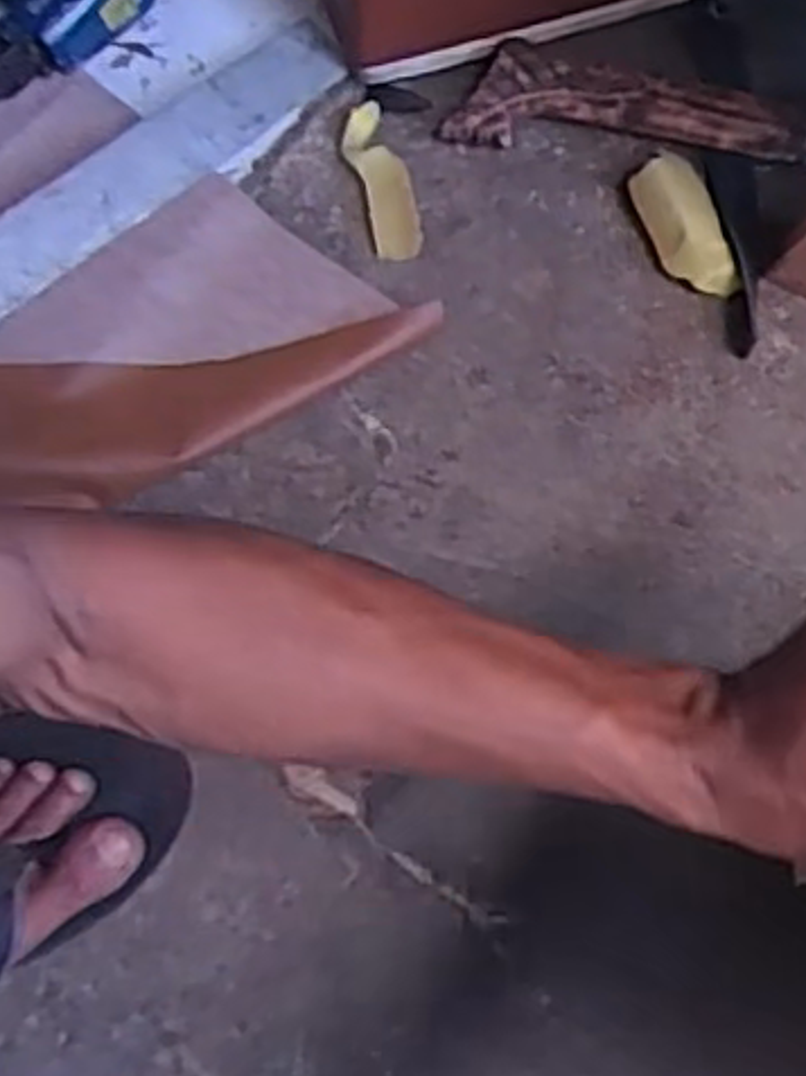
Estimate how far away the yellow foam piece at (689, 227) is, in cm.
78.9
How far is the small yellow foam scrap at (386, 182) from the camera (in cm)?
80.3
